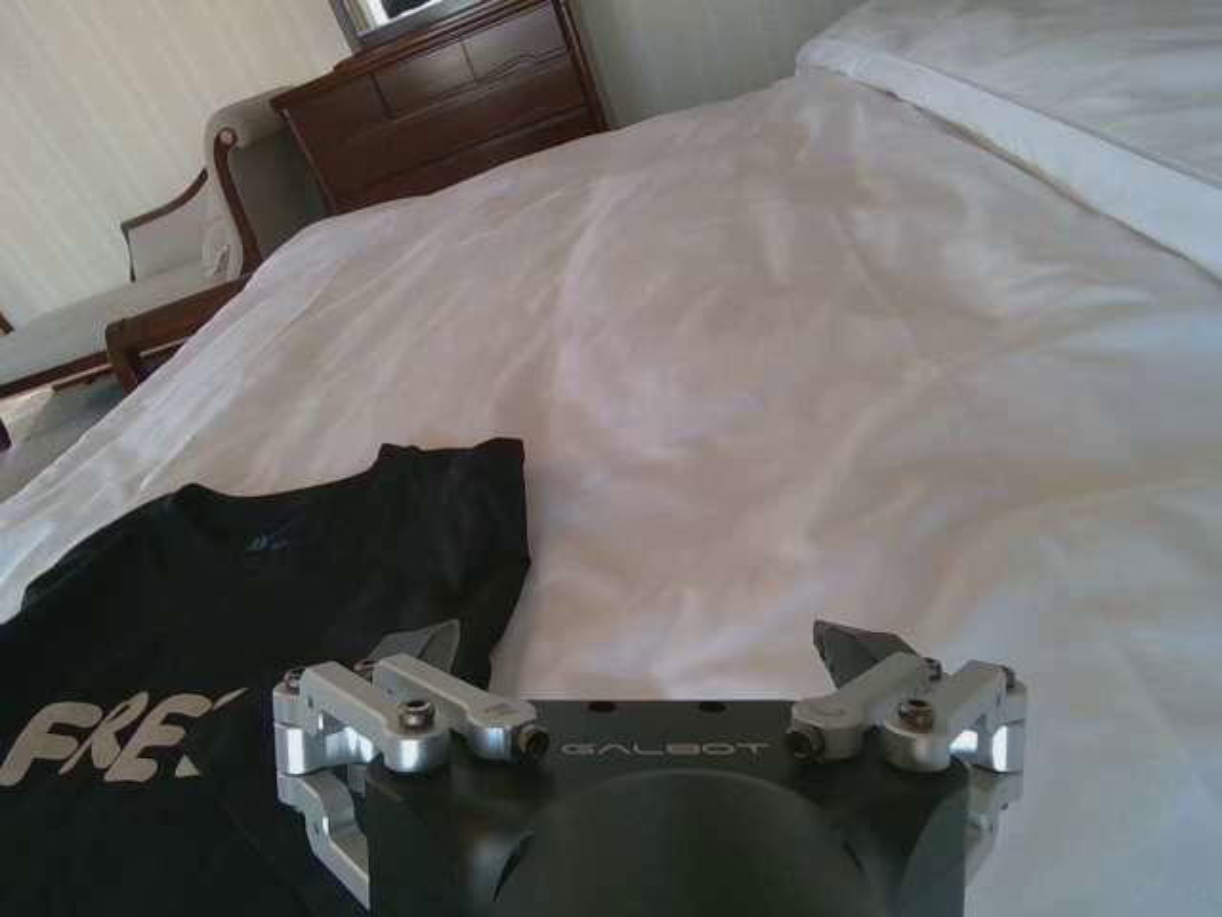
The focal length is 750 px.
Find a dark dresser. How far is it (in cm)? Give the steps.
Pixel: (485, 86)
Endpoints: (304, 151), (582, 49)
Span in the image = sqrt((582 - 304)^2 + (151 - 49)^2) = 296 px
Actual span ≈ 111.4 cm
Distance from the camera = focal length * actual span / span in the image = 750 * 111.4 / 296 = 282.3 cm
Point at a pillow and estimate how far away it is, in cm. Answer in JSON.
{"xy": [1093, 90], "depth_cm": 54.0}
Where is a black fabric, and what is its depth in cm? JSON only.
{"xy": [172, 619], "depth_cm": 47.2}
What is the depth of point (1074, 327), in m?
0.40
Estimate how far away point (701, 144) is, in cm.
101.8
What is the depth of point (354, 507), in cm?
51.3
